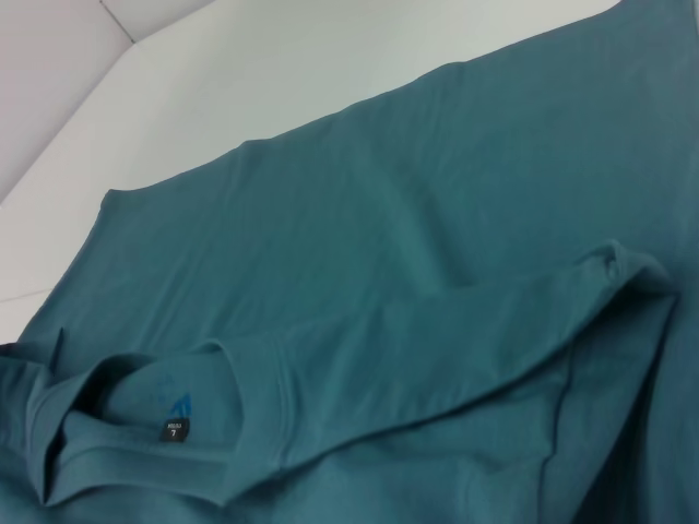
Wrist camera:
the folded sleeve at pixel (612, 284) depth value = 271 millimeters.
the surface at (473, 288) distance to camera = 323 millimeters.
the shirt at pixel (437, 218) depth from viewpoint = 378 millimeters.
the surface at (57, 159) distance to camera = 902 millimeters.
deeper object, the surface at (223, 479) vs the surface at (419, 202) = The surface at (419, 202).
